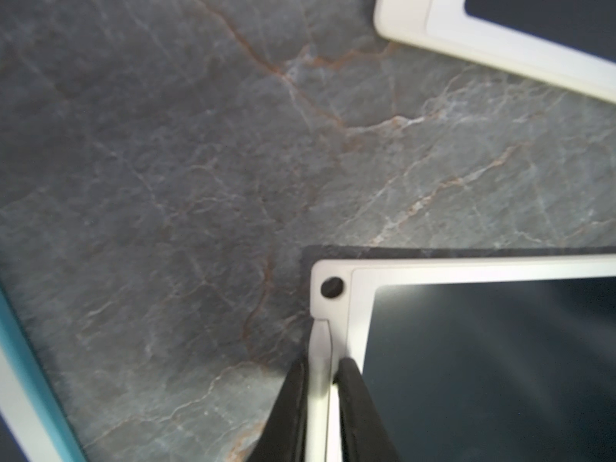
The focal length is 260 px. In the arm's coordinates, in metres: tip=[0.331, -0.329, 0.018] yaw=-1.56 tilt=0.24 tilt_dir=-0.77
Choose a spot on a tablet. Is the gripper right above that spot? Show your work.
Tablet: at (603, 48)
Going straight down, the gripper lands at: (315, 373)
Offset right in the picture ≈ 0.084 m
Offset up in the picture ≈ 0.100 m
Picture right, in the arm's axes = (cos(yaw), sin(yaw)) = (cos(-1.56), sin(-1.56)) = (0.011, -1.000)
Picture up, in the arm's axes = (-sin(yaw), cos(yaw)) = (1.000, 0.011)
Move = offset right × picture right + offset up × picture up = 0.084 × (0.011, -1.000) + 0.100 × (1.000, 0.011) = (0.101, -0.083) m
Goal = tip + move = (0.331, -0.329) + (0.101, -0.083) = (0.432, -0.412) m
Length of the move = √(0.101² + (-0.083)²) = 0.131 m
Lined up (within 0.02 m)? 0.131 ≥ 0.02, so no
